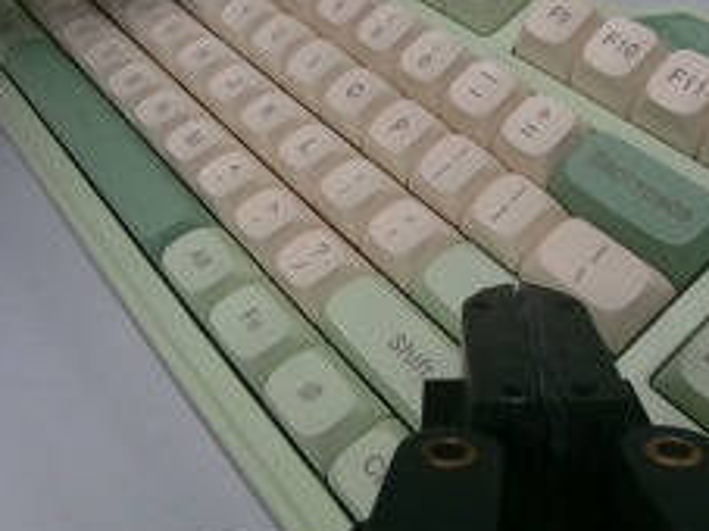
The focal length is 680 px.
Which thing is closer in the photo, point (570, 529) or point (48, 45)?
point (570, 529)

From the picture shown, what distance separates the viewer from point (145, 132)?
0.654 feet

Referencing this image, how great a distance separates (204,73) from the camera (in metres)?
0.202

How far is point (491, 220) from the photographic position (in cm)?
14.2

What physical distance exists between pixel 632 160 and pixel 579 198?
13 mm

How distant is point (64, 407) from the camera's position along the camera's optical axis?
0.187 metres

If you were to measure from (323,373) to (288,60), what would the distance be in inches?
3.87

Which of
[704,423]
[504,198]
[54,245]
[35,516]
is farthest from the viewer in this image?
[54,245]

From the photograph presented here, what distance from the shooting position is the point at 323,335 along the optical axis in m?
0.147

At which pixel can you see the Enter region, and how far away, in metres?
(460,276), 0.138 metres

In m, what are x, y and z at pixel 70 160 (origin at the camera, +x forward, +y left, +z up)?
(0.207, 0.079, 0.029)

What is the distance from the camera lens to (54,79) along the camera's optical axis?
0.733ft

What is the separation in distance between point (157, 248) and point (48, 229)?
7.6 cm

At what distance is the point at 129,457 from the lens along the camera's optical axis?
172 mm

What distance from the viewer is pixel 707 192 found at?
12.4 centimetres

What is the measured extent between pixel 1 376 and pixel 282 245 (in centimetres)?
9.7

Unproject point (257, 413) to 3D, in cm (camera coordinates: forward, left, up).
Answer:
(14.1, 1.9, -3.0)
